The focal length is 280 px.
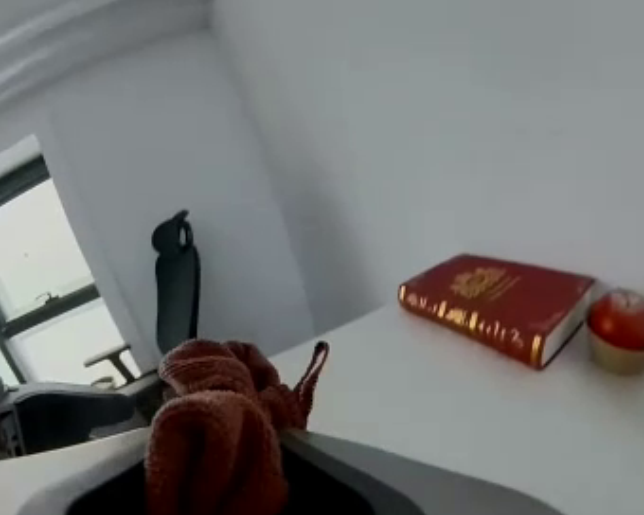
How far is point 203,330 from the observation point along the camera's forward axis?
1462mm

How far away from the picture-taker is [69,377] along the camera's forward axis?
1.34m

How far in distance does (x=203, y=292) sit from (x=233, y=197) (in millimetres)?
542

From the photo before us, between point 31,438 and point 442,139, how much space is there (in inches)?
29.99

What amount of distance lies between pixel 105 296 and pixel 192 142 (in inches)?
37.33

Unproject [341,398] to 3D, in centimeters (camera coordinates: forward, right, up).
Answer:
(38.5, 3.6, -19.6)

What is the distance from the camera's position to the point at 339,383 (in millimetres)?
420

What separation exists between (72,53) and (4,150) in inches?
25.12

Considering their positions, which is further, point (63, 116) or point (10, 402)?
point (63, 116)

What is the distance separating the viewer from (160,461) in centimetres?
5.6

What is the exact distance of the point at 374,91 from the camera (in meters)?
0.68

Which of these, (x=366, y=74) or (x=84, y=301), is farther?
(x=84, y=301)

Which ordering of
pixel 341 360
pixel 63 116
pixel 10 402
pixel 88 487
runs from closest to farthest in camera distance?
1. pixel 88 487
2. pixel 10 402
3. pixel 341 360
4. pixel 63 116

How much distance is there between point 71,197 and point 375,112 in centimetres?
142.8

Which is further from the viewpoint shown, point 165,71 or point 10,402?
point 165,71

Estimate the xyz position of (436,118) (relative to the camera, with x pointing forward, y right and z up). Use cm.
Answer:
(57.3, 23.8, 27.5)

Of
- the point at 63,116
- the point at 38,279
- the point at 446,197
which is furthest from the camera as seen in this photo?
the point at 38,279

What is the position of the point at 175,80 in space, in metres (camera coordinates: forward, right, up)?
(1.266, -0.698, 0.965)

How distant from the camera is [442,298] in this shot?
486mm

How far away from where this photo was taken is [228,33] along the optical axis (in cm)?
116.4

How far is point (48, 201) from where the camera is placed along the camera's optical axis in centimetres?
123.1

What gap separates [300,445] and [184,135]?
1.58m

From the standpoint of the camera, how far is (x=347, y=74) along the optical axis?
727mm
